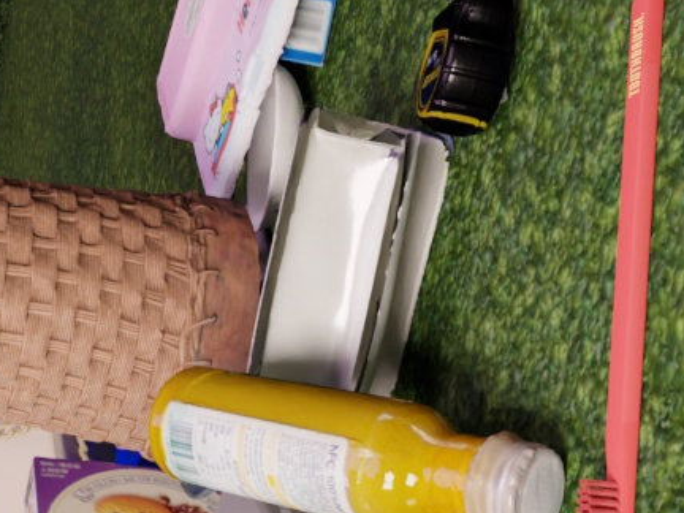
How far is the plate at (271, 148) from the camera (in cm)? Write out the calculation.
Endpoints: (290, 73), (252, 228)
True size ≈ 9.8 cm
Size in the image = √((290 - 252)² + (228 - 73)²) = 160 px
Focal length ≈ 1450 px
Distance from the camera = focal length × true size / size in the image = 1450 × 9.8 / 160 = 88.8 cm
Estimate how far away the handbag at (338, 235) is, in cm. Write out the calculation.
Endpoints: (383, 123), (316, 384)
True size ≈ 13.6 cm
Size in the image = √((383 - 316)² + (384 - 123)²) = 269 px
Distance from the camera = focal length × true size / size in the image = 1450 × 13.6 / 269 = 73.3 cm
